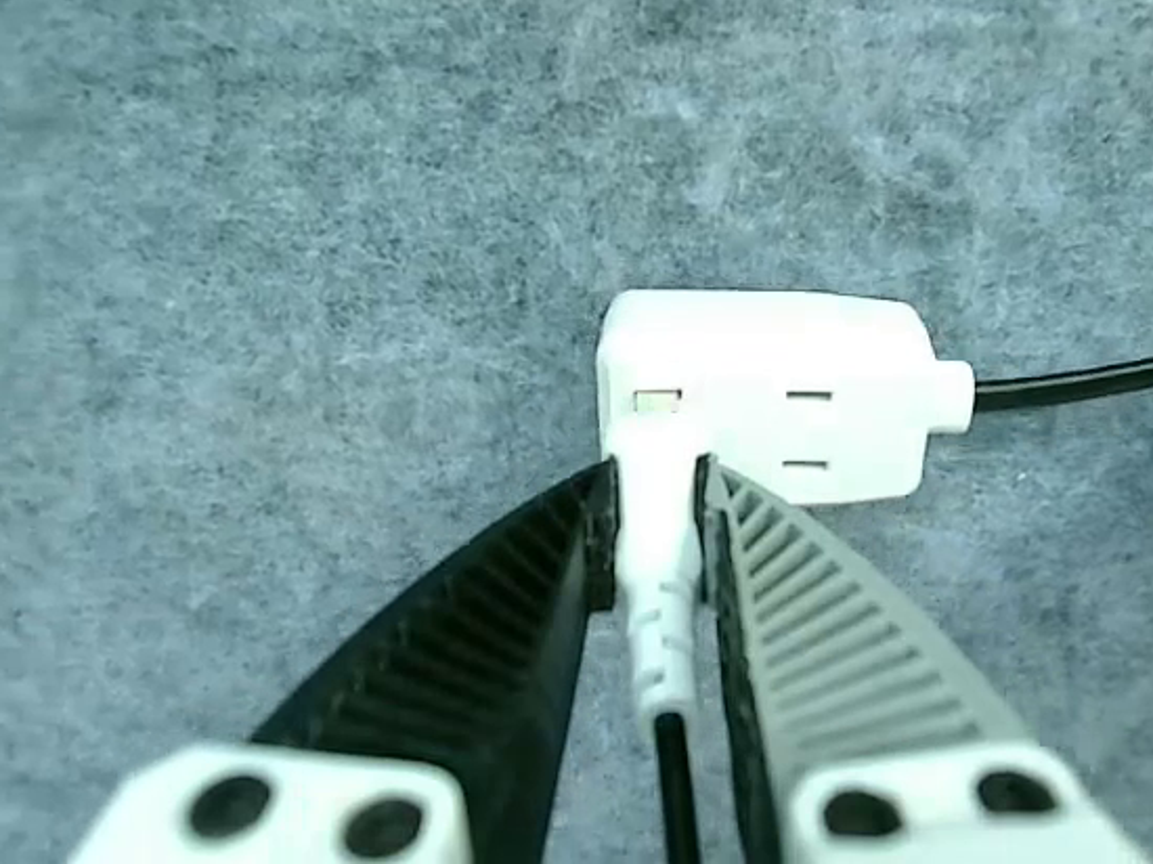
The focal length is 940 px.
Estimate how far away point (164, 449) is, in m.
0.161
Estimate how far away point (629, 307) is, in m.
0.147
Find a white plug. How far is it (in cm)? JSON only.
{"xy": [818, 393], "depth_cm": 14.3}
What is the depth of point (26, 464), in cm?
16.1
